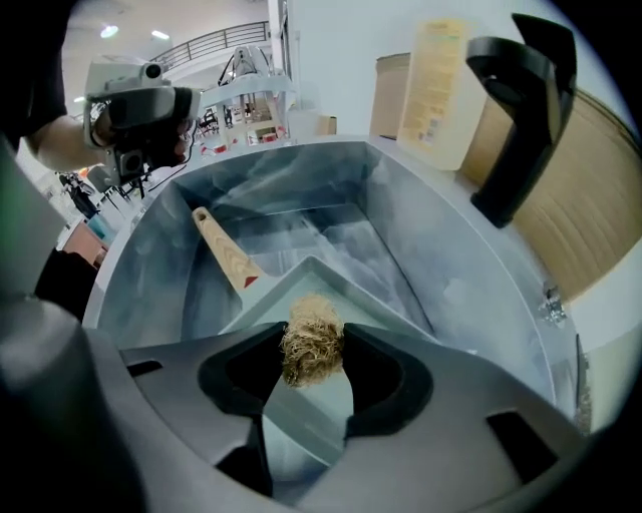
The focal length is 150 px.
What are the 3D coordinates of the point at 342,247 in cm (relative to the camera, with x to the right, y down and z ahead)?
(3.8, -0.6, 25.0)

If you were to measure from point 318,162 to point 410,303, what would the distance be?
10.47 inches

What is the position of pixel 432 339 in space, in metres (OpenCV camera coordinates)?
(0.130, 0.101, 0.135)

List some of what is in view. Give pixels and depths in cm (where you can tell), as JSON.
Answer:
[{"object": "black faucet", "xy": [522, 111]}, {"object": "wooden handle", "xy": [225, 250], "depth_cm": 17.0}, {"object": "yellow soap bottle", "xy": [441, 79]}, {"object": "pan", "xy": [375, 313], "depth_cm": 16.8}]

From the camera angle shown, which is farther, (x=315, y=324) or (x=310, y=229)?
(x=310, y=229)

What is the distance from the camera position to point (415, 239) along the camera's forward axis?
17.6 cm

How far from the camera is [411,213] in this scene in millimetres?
173

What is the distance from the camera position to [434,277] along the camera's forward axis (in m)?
0.154

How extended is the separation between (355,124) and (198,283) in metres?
0.705

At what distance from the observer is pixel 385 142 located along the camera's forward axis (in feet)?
0.730

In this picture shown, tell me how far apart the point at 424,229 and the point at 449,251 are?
0.041 metres

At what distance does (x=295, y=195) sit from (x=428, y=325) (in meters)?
0.307

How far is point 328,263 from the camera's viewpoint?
0.759 feet

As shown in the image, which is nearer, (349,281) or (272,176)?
(349,281)

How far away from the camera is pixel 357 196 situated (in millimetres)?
314

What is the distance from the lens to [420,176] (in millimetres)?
146

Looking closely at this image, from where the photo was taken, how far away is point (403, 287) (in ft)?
0.671

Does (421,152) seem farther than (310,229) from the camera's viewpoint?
No
